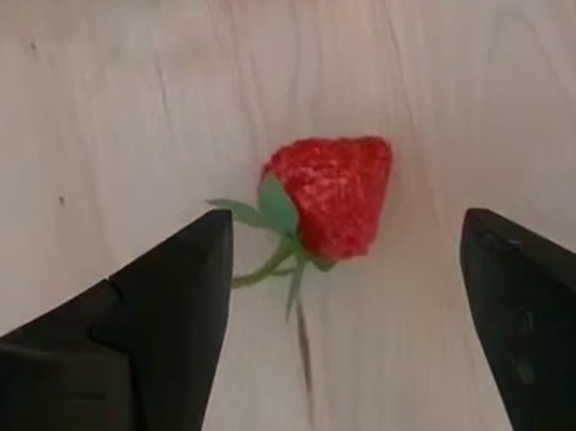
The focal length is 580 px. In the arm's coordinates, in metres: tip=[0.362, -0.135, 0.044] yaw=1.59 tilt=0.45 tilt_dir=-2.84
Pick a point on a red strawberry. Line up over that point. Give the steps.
Red strawberry: pixel (329, 193)
Going straight down, the gripper lands at: (339, 229)
Offset right in the image ≈ -0.002 m
Offset up in the image ≈ 0.008 m
Image right, in the arm's axes = (cos(yaw), sin(yaw)) = (cos(1.59), sin(1.59)) = (-0.019, 1.000)
Image up, in the arm's axes = (-sin(yaw), cos(yaw)) = (-1.000, -0.019)
Move = offset right * image right + offset up * image up = -0.002 * (-0.019, 1.000) + 0.008 * (-1.000, -0.019) = (-0.008, -0.002) m
Target = tip + move = (0.362, -0.135) + (-0.008, -0.002) = (0.354, -0.137) m
Length of the move = sqrt((-0.008)^2 + (-0.002)^2) = 0.008 m
Lined up to begin with (within 0.02 m)? 0.008 < 0.02, so yes
